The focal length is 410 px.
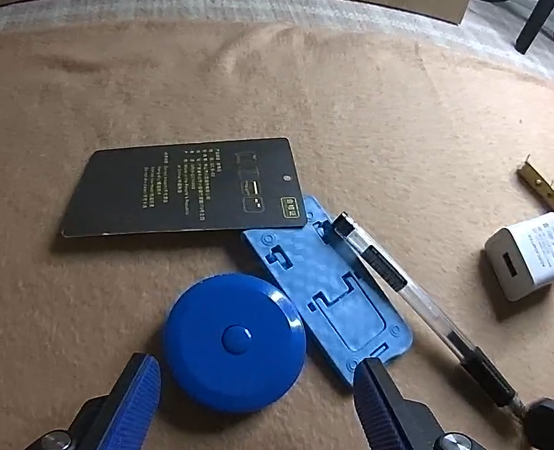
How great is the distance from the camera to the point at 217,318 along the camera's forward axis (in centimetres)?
13.5

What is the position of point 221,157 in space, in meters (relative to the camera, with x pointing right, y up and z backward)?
(-0.025, 0.030, -0.179)

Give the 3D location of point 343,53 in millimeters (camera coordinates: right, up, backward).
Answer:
(43, 111, -243)

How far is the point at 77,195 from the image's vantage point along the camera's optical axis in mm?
158

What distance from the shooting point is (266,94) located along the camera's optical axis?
0.211 meters

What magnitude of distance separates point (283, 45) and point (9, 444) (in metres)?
0.252

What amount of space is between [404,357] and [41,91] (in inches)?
8.80

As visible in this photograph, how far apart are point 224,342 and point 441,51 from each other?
0.265 m

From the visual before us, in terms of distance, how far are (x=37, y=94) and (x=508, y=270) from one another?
0.854 ft

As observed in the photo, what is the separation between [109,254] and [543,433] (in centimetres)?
17.2

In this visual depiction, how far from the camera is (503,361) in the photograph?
0.536 ft

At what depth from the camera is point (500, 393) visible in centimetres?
14.5

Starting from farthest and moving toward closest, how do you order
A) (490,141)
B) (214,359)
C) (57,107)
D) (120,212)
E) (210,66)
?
1. (490,141)
2. (210,66)
3. (57,107)
4. (120,212)
5. (214,359)

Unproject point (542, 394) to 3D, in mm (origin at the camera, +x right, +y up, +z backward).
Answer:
(135, -82, -159)

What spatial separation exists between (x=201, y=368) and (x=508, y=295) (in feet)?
0.500

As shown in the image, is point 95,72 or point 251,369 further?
point 95,72

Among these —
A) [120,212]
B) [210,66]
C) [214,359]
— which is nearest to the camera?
[214,359]

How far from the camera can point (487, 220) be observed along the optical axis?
202 mm

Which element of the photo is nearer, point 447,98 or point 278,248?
point 278,248

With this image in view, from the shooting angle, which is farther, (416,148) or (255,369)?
(416,148)

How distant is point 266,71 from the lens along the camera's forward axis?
0.220m

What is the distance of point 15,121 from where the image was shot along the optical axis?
0.173 m

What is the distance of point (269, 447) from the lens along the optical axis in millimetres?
129
